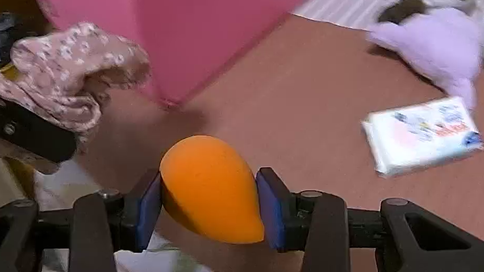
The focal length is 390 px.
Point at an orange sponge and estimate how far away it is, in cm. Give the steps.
Position in the image: (209, 184)
Endpoints: (198, 135), (218, 240)
Size in pixels = √((218 - 198)² + (240 - 135)²) = 107 px
True size ≈ 3.9 cm
Depth = focal length × true size / size in pixels = 390 × 3.9 / 107 = 14.2 cm
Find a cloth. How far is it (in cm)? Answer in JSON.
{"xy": [67, 71], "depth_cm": 18.0}
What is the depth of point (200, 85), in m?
0.315
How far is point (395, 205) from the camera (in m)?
0.087
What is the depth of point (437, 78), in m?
0.272
